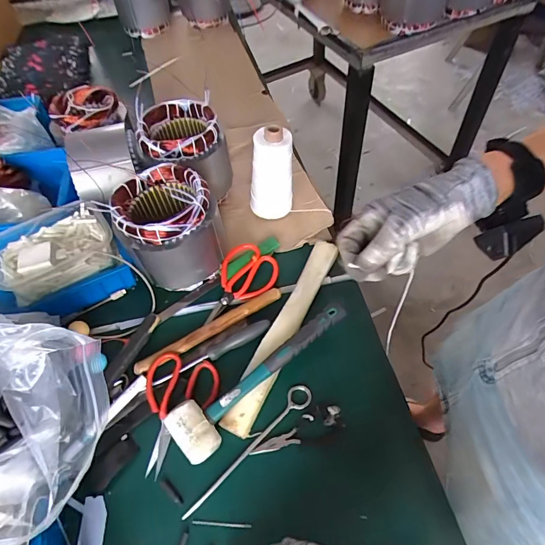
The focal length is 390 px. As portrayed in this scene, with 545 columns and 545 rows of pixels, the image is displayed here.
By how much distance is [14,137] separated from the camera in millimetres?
705

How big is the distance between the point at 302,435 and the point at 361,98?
0.925 meters

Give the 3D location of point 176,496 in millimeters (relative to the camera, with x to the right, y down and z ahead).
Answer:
(-121, 282, 488)

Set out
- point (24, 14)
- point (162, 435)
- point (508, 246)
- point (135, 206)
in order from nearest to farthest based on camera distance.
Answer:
point (508, 246) < point (162, 435) < point (135, 206) < point (24, 14)

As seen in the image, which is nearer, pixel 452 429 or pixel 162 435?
pixel 162 435

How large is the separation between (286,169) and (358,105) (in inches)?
21.76

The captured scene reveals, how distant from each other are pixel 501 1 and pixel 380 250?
1159 mm

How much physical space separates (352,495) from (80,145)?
673mm

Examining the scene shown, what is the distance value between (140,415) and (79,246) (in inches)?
10.45

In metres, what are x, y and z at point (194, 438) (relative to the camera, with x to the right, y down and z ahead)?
(-0.098, 0.207, 0.483)

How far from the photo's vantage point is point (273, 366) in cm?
53.6

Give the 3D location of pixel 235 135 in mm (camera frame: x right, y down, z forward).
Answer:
(-87, -324, 913)

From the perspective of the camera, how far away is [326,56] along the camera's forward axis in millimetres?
2114

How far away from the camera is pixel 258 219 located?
2.365 feet

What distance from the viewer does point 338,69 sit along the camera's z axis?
2185 mm

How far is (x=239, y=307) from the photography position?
2.017ft

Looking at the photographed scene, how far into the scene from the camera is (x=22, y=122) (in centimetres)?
72.4

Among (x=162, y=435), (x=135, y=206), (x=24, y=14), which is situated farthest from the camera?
(x=24, y=14)

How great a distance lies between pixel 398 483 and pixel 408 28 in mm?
1039

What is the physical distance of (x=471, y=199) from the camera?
34.2 centimetres

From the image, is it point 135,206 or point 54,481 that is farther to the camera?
point 135,206

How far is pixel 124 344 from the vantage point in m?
0.598

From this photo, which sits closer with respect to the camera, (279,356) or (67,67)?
(279,356)
